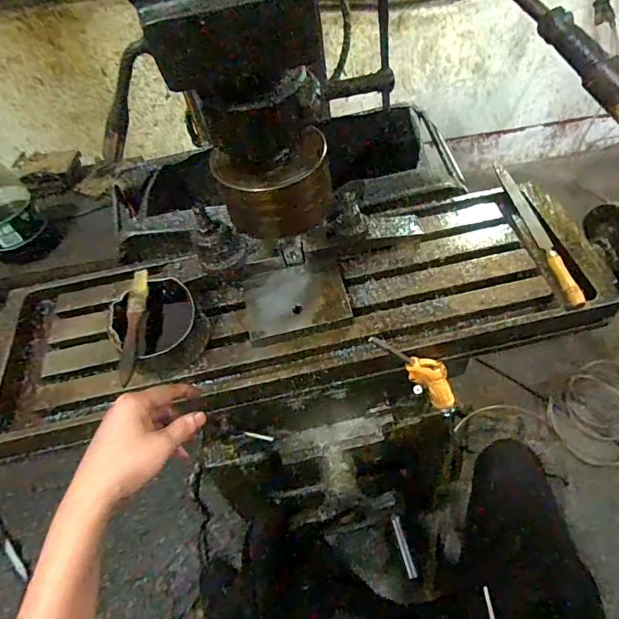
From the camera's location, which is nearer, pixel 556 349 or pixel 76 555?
pixel 76 555

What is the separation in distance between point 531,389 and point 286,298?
108.7 centimetres

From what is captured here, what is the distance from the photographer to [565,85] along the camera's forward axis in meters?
1.648

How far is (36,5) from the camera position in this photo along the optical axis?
130.3cm

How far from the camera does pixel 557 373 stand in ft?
4.457

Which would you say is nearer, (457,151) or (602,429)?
(602,429)

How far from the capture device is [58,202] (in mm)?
1359

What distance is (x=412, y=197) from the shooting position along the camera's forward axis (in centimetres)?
66.5

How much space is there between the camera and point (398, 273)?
597 mm

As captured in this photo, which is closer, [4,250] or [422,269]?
[422,269]

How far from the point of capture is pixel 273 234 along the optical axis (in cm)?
57.5

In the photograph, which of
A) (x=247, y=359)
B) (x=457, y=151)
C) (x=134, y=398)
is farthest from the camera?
(x=457, y=151)

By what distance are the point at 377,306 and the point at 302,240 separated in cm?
13.1

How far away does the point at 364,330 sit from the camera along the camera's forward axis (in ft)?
1.813

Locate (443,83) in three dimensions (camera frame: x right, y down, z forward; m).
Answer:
(0.510, -0.858, 1.627)

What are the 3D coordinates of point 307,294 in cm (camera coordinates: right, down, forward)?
(-0.1, -1.9, 56.8)

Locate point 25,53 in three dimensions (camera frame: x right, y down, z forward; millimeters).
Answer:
(-886, -802, 1411)

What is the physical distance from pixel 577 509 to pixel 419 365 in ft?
3.177

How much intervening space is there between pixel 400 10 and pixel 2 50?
49.49 inches

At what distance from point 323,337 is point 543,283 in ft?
0.963

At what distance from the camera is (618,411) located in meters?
1.305

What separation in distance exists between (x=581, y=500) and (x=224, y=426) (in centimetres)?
108.6

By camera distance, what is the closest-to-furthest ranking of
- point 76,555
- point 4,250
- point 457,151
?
point 76,555 < point 4,250 < point 457,151
